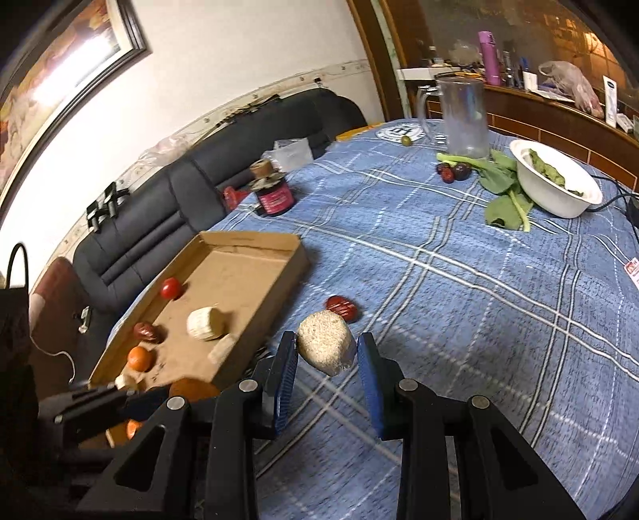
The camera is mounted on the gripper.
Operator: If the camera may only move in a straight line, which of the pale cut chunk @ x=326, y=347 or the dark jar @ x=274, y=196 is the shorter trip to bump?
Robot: the pale cut chunk
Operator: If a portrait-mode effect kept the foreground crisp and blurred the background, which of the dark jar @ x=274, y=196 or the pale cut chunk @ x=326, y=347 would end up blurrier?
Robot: the dark jar
